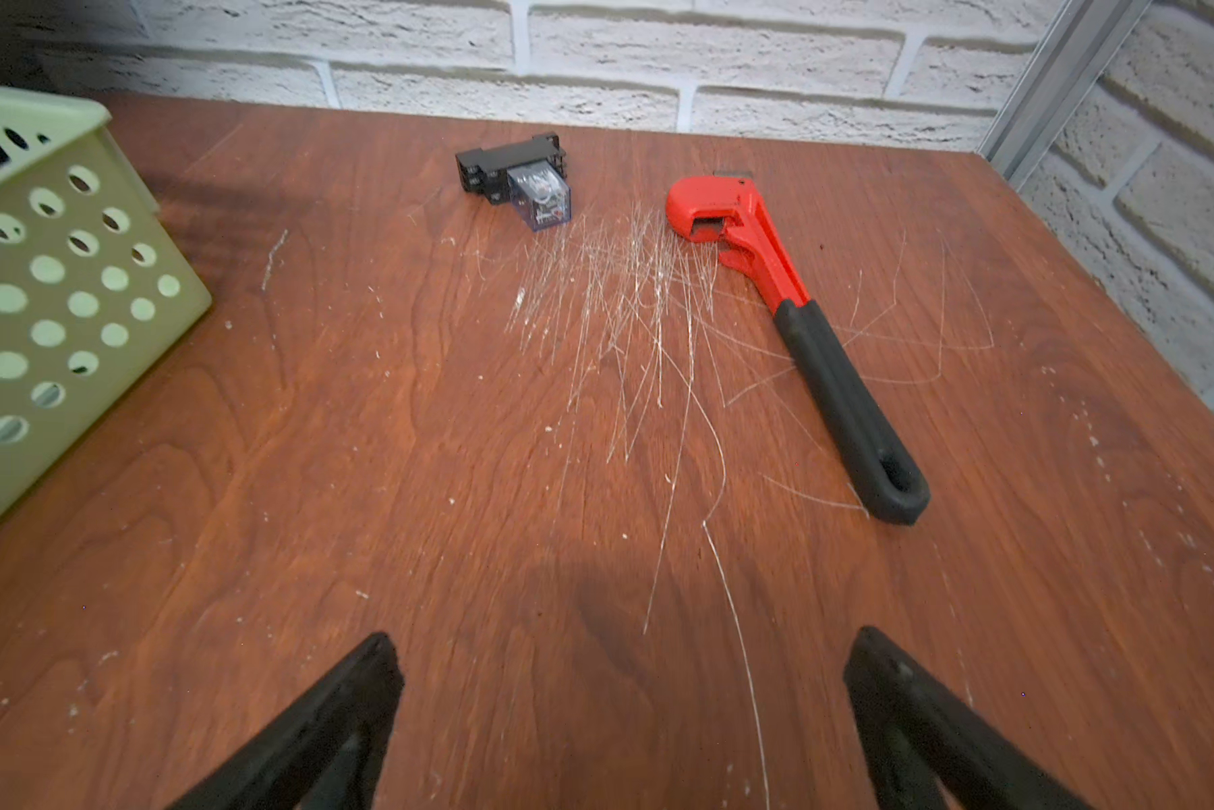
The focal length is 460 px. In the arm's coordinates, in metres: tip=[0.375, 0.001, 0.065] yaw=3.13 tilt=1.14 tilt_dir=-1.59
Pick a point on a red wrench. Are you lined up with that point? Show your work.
Red wrench: pixel (790, 308)
Spot straight below the gripper: (615, 697)
Error right in the image ≈ 0.086 m
Error up in the image ≈ 0.154 m
Image right, in the arm's axes = (cos(yaw), sin(yaw)) = (cos(3.13), sin(3.13)) = (-1.000, 0.012)
Image up, in the arm's axes = (-sin(yaw), cos(yaw)) = (-0.012, -1.000)
Move = error right × image right + error up × image up = 0.086 × (-1.000, 0.012) + 0.154 × (-0.012, -1.000) = (-0.088, -0.153) m
Target = tip + move = (0.375, 0.001) + (-0.088, -0.153) = (0.287, -0.152) m
Distance to move = √((-0.088)² + (-0.153)²) = 0.177 m
Lined up (within 0.02 m)? 0.177 ≥ 0.02, so no
